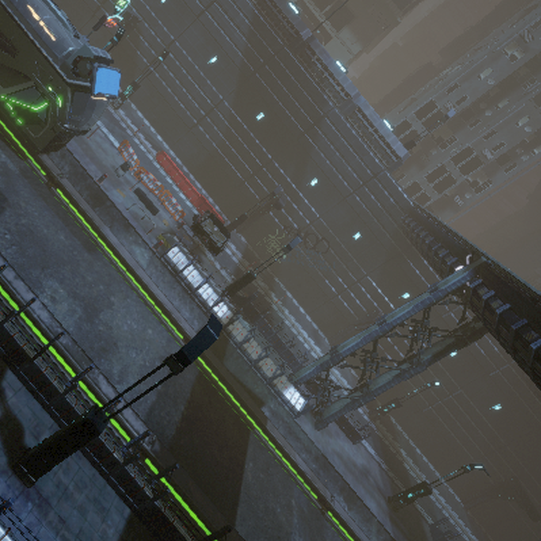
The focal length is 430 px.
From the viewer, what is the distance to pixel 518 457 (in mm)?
41124

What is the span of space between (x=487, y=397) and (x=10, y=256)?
37609 millimetres

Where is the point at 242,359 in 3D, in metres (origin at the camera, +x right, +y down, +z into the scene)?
(-1.59, 4.39, 22.95)

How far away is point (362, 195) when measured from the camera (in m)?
34.2

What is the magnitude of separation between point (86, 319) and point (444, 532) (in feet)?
95.9

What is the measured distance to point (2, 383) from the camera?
1056 cm

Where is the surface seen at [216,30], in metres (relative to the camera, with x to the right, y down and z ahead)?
(-4.09, -18.28, 30.53)

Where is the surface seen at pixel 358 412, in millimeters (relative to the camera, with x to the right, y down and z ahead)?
(5917, 9702, 33449)

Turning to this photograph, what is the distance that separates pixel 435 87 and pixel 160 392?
4351cm

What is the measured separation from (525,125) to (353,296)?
2585 centimetres

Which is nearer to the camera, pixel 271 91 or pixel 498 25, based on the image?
pixel 271 91

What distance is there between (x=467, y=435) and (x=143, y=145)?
3498 centimetres

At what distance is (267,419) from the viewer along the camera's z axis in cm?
2218

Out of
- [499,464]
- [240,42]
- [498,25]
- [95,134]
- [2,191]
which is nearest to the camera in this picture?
[2,191]

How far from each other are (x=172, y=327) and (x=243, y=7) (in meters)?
24.2

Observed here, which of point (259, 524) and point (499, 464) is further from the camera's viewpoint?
point (499, 464)

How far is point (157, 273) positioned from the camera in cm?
2142

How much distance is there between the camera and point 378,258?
36.0 metres

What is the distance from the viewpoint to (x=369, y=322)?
36200 millimetres

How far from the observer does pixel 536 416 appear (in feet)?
129

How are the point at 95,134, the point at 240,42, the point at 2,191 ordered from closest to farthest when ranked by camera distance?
the point at 2,191 < the point at 95,134 < the point at 240,42

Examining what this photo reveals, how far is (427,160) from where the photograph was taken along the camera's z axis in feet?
156

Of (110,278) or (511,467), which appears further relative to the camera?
(511,467)
